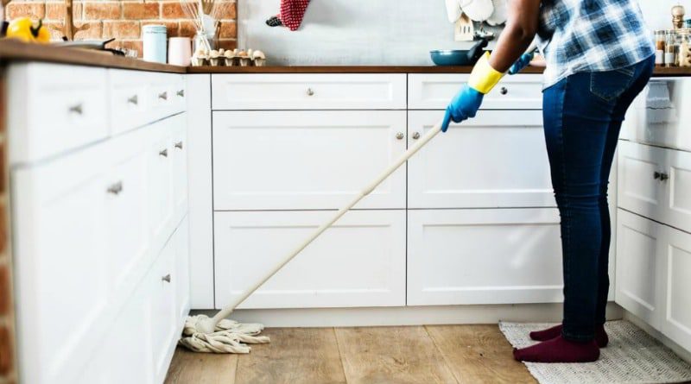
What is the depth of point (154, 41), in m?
3.133
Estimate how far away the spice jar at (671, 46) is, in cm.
297.7
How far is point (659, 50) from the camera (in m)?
3.074
